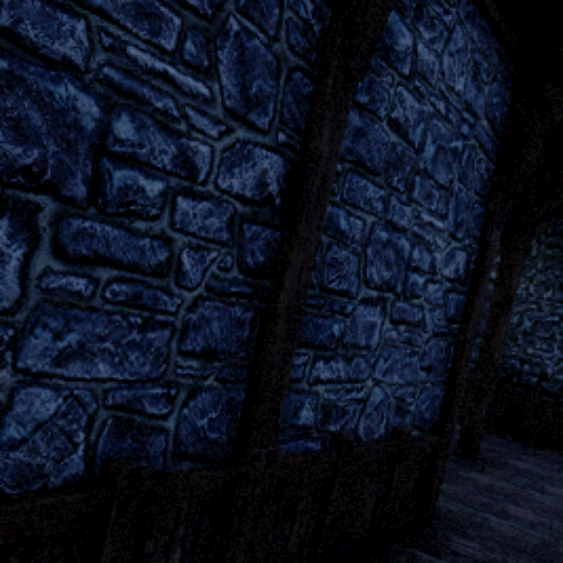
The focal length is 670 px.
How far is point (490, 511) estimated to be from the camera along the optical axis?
7.72 metres

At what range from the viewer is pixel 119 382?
3391mm

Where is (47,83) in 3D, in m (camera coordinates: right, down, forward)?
(-0.85, -0.74, 2.89)

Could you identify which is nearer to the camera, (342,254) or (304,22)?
(304,22)

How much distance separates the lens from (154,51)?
128 inches

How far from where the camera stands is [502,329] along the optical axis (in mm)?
10481

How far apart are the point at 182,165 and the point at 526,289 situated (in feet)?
42.5

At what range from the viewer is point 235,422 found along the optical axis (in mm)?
4106

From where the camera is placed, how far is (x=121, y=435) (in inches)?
136

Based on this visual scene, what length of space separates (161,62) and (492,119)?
4.00m

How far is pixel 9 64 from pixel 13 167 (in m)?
0.36

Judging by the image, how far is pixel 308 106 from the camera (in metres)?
4.14

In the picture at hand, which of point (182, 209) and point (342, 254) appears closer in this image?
point (182, 209)

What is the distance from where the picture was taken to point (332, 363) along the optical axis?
15.9ft

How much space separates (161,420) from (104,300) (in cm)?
76

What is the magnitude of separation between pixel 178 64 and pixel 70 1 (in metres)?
0.56

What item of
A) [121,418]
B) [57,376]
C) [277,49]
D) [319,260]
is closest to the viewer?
[57,376]

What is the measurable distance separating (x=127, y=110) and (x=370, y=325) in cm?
262

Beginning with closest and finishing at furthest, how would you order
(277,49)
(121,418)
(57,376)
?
1. (57,376)
2. (121,418)
3. (277,49)

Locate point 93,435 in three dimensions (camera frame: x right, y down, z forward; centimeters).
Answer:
(-83, 73, 333)

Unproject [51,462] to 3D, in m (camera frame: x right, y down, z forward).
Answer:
(-0.97, 0.81, 3.18)

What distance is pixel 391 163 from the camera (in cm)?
499

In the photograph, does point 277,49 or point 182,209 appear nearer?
point 182,209
